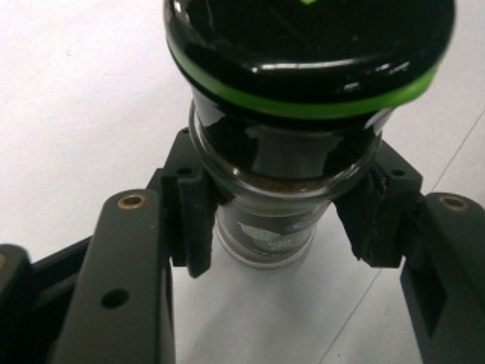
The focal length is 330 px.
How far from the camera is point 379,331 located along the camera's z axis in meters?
0.12

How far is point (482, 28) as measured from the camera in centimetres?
19.4

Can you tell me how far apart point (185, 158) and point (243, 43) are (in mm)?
40

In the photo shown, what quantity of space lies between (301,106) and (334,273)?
110 mm

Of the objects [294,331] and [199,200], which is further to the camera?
[294,331]

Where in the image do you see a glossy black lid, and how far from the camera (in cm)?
[311,46], 3.7 cm

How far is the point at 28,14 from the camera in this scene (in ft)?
0.65

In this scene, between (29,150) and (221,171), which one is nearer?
(221,171)

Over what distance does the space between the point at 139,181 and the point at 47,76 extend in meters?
0.08

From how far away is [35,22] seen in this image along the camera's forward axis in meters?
0.20

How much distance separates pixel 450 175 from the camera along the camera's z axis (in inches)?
5.97

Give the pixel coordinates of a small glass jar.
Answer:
(276,171)

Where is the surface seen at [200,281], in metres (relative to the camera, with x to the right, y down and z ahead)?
(-0.017, 0.040, 0.132)

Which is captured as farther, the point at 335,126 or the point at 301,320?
the point at 301,320

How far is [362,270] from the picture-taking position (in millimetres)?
133

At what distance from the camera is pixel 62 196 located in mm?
148

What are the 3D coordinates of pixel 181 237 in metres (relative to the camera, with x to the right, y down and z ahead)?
(-0.013, 0.012, 0.070)

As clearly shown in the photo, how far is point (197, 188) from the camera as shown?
66 millimetres
